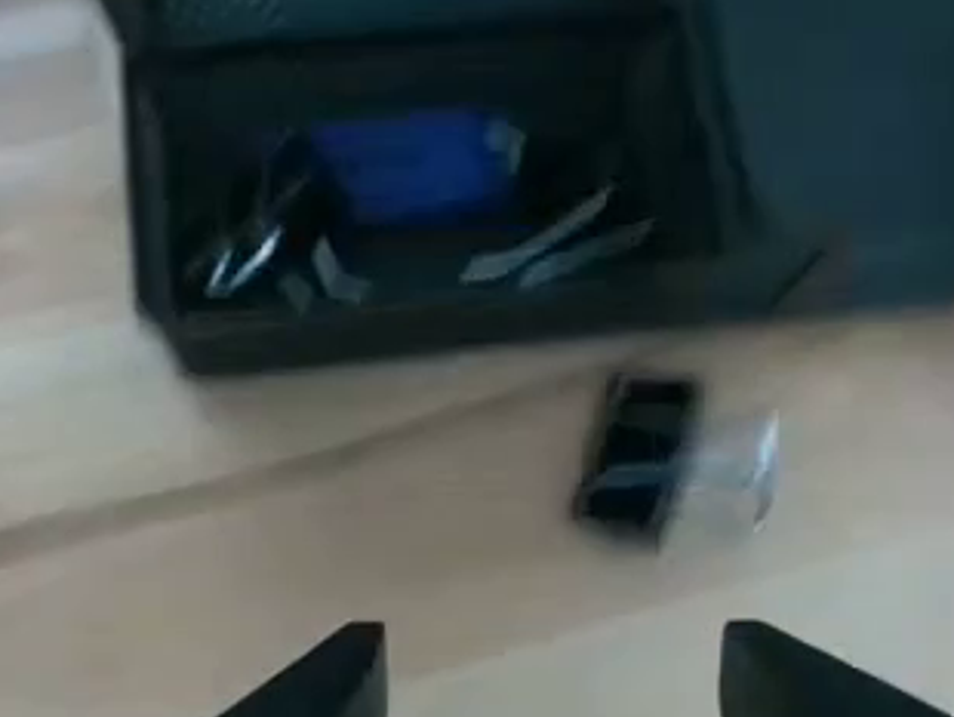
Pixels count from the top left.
Work out how long the small blue eraser-like block is. Answer in millimeters.
=> 38 mm
Does the width of the small blue eraser-like block exceed 50 mm? (Y/N)
=> N
Compute the depth of the small blue eraser-like block in camera coordinates. Answer in millimeters.
=> 202 mm
At what distance from the camera does the organizer appear (millimeters)?
=> 224 mm
Judging from the image, how far is the small blue eraser-like block near (420, 164) from the organizer near (912, 115) (millimeters)?
=> 114 mm
